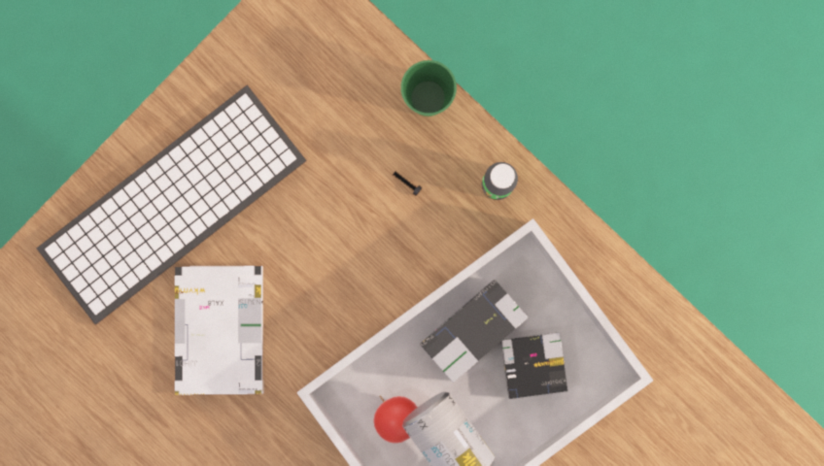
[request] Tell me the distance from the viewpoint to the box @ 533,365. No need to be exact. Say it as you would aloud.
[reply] seven feet
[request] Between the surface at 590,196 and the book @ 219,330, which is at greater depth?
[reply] the surface at 590,196
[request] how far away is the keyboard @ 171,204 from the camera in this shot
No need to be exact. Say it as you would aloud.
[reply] seven feet
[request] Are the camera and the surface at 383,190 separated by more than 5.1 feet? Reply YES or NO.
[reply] YES
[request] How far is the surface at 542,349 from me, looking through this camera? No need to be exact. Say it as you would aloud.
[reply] seven feet
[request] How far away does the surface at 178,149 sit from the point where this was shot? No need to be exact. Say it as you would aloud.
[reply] seven feet
